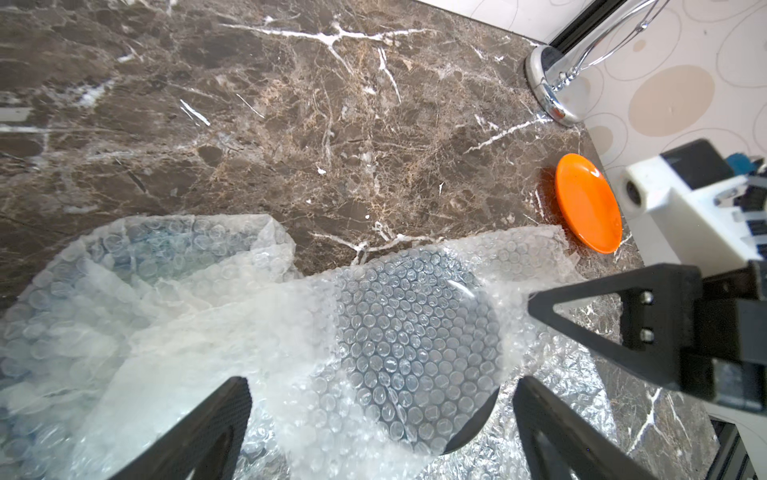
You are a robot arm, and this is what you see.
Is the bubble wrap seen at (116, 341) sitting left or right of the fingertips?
Left
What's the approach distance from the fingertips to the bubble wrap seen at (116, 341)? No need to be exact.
3 cm
